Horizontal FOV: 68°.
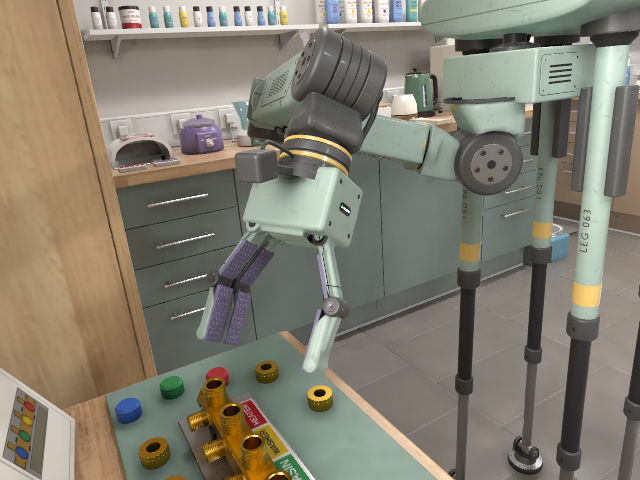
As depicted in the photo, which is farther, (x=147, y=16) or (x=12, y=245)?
(x=147, y=16)

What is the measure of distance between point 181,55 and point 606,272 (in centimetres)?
246.5

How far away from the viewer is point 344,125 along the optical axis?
15.78 inches

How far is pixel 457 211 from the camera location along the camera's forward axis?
7.637 feet

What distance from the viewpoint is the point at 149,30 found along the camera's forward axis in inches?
70.04

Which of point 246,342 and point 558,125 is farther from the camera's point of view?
point 246,342

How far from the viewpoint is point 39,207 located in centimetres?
64.3

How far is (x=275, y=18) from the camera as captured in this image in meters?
2.214

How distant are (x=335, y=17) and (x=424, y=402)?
1710 mm

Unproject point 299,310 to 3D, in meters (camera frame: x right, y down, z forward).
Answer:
(-0.086, 0.296, 1.986)

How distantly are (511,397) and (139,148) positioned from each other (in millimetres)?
1642

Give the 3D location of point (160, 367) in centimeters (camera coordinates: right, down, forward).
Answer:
(-58.3, 46.6, 173.1)

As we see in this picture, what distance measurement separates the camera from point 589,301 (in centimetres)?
83.1

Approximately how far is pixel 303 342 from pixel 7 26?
172.9cm

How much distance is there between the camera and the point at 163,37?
1.955m

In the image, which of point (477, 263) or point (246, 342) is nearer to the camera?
point (477, 263)

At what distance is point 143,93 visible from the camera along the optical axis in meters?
2.004

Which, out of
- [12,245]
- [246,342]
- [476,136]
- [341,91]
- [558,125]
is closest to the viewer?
[341,91]

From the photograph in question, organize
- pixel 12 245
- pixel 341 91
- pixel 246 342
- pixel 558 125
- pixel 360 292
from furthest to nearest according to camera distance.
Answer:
pixel 360 292
pixel 246 342
pixel 558 125
pixel 12 245
pixel 341 91

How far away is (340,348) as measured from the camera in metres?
2.110

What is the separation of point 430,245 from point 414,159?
61.15 inches

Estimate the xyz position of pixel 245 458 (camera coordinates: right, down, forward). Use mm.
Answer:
(-68, 199, 432)

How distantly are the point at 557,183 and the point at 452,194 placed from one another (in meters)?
1.609
